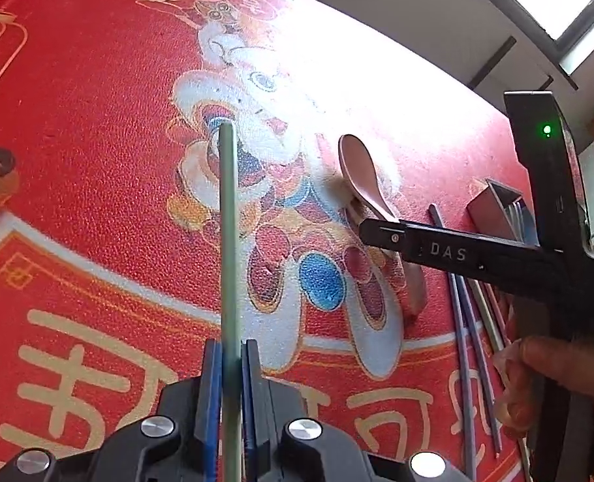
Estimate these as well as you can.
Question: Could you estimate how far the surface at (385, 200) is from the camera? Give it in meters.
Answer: Around 0.332 m

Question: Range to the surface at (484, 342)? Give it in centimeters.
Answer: Around 30.9 cm

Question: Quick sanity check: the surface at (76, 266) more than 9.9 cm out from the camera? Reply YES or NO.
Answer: YES

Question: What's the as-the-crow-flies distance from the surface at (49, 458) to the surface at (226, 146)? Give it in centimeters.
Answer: Around 11.3 cm

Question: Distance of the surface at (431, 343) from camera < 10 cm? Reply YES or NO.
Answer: NO

